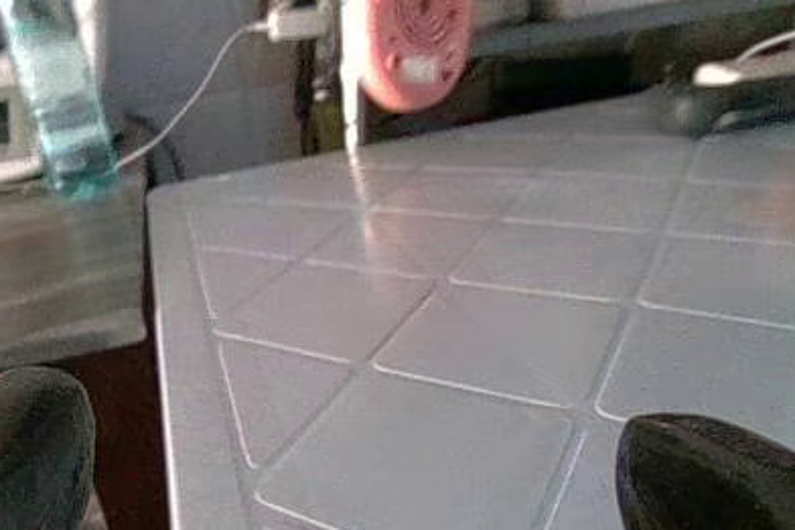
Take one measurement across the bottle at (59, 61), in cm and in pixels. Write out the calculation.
Actual span ≈ 6.3 cm
Opposite edges: (16, 75), (85, 53)
Span in pixels = √((85 − 16)² + (75 − 53)²) = 72 px
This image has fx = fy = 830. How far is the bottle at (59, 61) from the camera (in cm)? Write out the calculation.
Depth = focal length × actual span / span in pixels = 830 × 6.3 / 72 = 72.6 cm
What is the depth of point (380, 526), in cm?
28.5
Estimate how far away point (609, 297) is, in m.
0.422
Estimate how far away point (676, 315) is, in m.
0.395
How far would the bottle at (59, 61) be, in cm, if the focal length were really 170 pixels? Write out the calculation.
Depth = focal length × actual span / span in pixels = 170 × 6.3 / 72 = 14.9 cm
